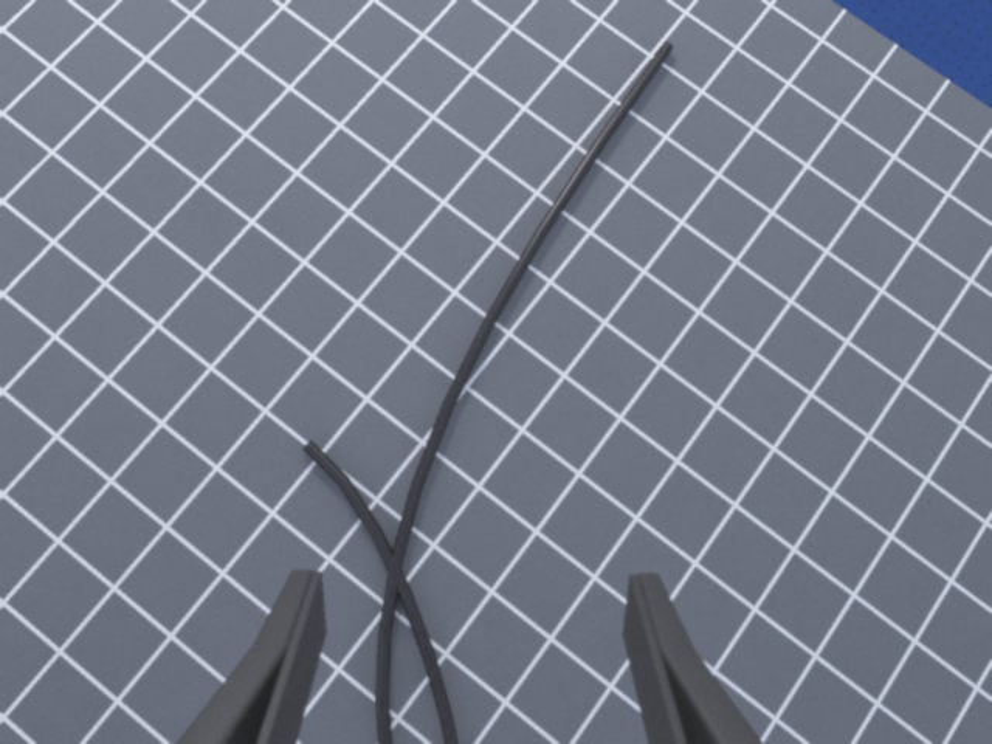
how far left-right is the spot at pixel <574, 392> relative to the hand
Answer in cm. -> Around 3.2 centimetres to the right.
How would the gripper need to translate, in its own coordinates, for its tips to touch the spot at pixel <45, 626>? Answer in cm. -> Roughly 13.5 centimetres to the left, 6.3 centimetres down and 6.6 centimetres forward.
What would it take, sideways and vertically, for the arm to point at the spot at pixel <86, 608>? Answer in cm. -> Adjust 12.4 centimetres to the left and 5.9 centimetres down.
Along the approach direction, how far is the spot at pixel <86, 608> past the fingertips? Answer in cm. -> Estimated 6.9 centimetres.
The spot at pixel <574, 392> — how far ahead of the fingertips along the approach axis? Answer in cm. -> Approximately 11.2 centimetres.
